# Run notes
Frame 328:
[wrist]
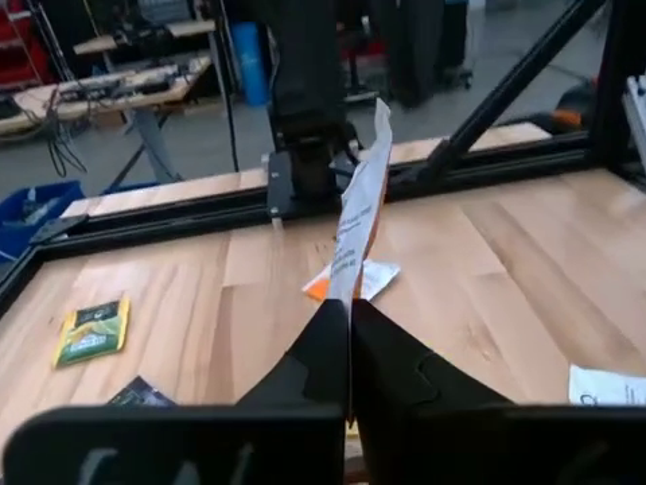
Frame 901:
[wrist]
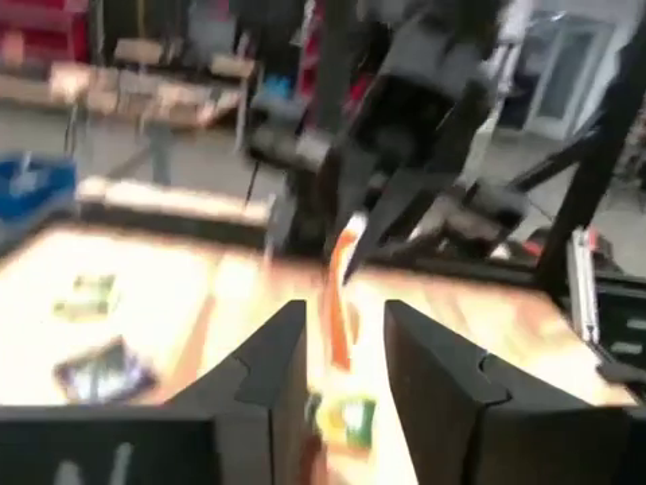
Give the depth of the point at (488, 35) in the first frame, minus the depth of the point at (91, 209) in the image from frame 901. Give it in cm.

351.5

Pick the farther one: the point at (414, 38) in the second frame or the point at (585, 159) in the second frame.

point at (585, 159) in the second frame

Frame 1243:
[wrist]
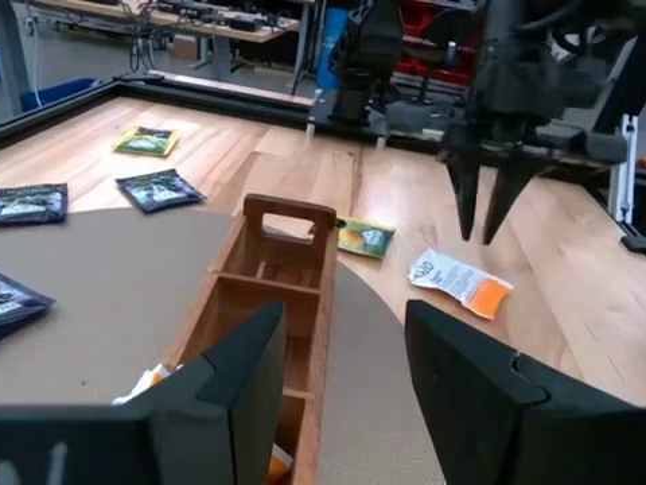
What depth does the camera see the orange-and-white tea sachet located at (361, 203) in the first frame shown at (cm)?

12.2

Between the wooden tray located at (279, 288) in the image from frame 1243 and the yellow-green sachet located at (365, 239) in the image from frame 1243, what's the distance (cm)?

17.0

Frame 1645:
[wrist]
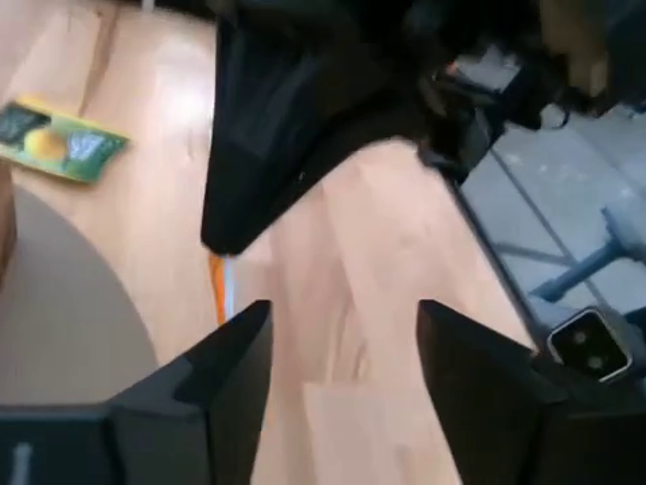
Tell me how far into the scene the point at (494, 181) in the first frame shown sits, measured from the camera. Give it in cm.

55.0

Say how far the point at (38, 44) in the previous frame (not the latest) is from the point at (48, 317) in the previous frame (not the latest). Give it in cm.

430.3

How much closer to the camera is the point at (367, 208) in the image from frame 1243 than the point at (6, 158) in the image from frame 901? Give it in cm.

201.3

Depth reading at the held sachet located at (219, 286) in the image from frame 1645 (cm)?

24.6

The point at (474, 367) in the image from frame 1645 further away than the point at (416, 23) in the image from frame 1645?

nope

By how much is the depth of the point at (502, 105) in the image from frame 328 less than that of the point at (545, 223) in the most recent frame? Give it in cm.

201.2

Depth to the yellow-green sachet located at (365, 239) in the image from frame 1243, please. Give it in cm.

41.8

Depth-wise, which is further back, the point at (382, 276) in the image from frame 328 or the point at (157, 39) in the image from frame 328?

point at (157, 39) in the image from frame 328

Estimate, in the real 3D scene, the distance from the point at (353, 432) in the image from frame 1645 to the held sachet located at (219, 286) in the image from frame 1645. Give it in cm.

10.6

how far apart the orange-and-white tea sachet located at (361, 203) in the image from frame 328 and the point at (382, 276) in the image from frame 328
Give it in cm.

31.1

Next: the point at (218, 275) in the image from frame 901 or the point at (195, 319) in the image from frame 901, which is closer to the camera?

point at (195, 319) in the image from frame 901

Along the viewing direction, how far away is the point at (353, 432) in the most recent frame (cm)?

21.8

